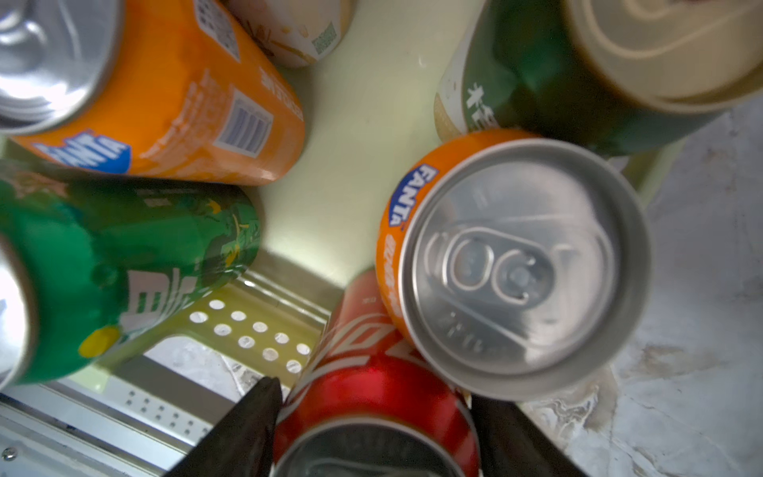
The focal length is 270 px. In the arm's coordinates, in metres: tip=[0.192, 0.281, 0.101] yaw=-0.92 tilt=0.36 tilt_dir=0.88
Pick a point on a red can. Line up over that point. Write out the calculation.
Red can: pixel (362, 372)
Where the gripper would land: (377, 390)
Offset right in the image ≈ -0.003 m
Offset up in the image ≈ 0.016 m
Image right, in the arm's axes = (cos(yaw), sin(yaw)) = (cos(-0.92), sin(-0.92)) = (0.606, -0.796)
Image up, in the arm's axes = (-sin(yaw), cos(yaw)) = (0.796, 0.606)
Move = offset right × image right + offset up × image up = -0.003 × (0.606, -0.796) + 0.016 × (0.796, 0.606) = (0.011, 0.012) m
Goal = tip + move = (0.192, 0.281) + (0.011, 0.012) = (0.203, 0.293) m
Distance to move = √(0.011² + 0.012²) = 0.016 m
Already lined up (within 0.02 m)? 0.016 < 0.02, so yes
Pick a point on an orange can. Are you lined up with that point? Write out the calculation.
Orange can: pixel (519, 265)
Where the gripper would land: (377, 390)
Offset right in the image ≈ 0.034 m
Offset up in the image ≈ 0.048 m
Image right, in the arm's axes = (cos(yaw), sin(yaw)) = (cos(-0.92), sin(-0.92)) = (0.606, -0.796)
Image up, in the arm's axes = (-sin(yaw), cos(yaw)) = (0.796, 0.606)
Move = offset right × image right + offset up × image up = 0.034 × (0.606, -0.796) + 0.048 × (0.796, 0.606) = (0.059, 0.002) m
Goal = tip + move = (0.192, 0.281) + (0.059, 0.002) = (0.251, 0.283) m
Distance to move = √(0.059² + 0.002²) = 0.059 m
Lined up (within 0.02 m)? 0.059 ≥ 0.02, so no
